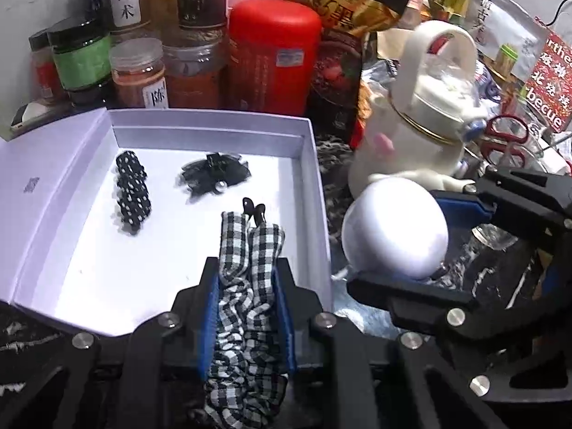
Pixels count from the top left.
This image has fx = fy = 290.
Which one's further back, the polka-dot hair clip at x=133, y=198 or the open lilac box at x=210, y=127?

the open lilac box

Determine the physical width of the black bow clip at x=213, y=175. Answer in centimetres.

3.6 cm

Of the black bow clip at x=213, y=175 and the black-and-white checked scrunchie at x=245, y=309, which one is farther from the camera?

the black bow clip

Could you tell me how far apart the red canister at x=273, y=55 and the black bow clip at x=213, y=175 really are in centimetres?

13.3 cm

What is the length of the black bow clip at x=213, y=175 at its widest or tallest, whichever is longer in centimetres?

6.1 cm

